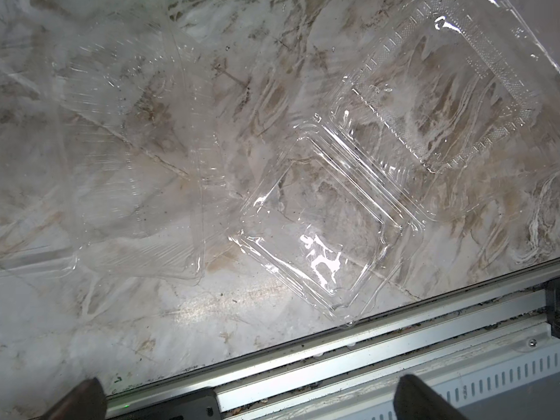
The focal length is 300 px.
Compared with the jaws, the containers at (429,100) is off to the right.
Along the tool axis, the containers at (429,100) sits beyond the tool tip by 271 millimetres.
